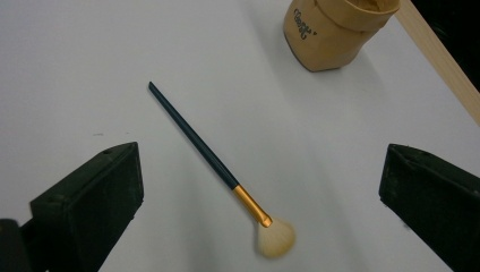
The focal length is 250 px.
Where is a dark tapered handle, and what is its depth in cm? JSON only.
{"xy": [222, 171], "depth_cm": 18.0}
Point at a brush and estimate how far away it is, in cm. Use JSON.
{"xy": [275, 229], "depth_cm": 17.3}
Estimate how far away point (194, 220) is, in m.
0.166
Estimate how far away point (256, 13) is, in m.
0.272
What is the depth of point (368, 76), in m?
0.270
